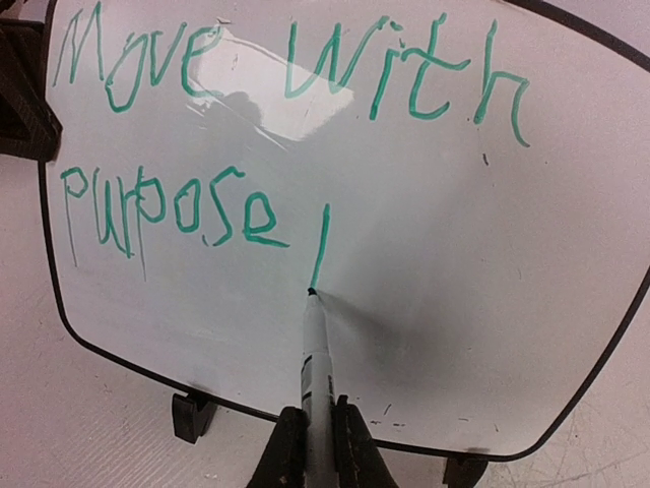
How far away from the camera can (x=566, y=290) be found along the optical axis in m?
0.11

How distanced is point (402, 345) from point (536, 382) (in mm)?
71

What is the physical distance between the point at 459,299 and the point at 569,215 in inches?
2.08

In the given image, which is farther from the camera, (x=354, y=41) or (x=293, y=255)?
(x=293, y=255)

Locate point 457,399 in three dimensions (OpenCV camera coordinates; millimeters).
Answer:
(65, 71, 142)

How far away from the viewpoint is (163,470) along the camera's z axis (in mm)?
164

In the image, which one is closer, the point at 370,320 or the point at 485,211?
the point at 485,211

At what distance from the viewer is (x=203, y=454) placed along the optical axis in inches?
6.82

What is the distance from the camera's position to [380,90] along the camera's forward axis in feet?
0.34

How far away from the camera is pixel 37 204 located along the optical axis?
0.27 metres

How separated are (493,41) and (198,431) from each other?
0.22 m

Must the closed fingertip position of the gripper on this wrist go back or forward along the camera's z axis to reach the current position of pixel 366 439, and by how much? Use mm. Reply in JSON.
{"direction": "back", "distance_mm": 21}

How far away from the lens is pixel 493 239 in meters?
0.11

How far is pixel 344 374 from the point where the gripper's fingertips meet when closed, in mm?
54

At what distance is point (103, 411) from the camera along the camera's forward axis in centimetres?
17.9

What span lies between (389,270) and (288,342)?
0.177ft

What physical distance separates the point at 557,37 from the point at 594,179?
0.170 ft

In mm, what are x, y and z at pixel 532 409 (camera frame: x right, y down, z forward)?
(107, 81, 138)

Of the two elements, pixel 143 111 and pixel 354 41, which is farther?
pixel 143 111

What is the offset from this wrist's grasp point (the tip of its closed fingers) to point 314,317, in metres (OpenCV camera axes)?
(-0.003, -0.026, 0.028)

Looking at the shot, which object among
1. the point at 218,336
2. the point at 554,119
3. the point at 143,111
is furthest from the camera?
the point at 218,336

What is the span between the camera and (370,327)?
135mm

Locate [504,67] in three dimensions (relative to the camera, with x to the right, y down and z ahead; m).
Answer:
(0.060, -0.057, 0.092)

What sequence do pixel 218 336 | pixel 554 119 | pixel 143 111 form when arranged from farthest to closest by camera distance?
1. pixel 218 336
2. pixel 143 111
3. pixel 554 119

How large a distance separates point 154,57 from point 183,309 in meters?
0.11

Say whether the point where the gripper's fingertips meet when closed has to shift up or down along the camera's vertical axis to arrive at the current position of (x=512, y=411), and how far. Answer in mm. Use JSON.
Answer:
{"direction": "down", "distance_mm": 30}

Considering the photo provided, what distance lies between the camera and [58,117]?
0.410ft
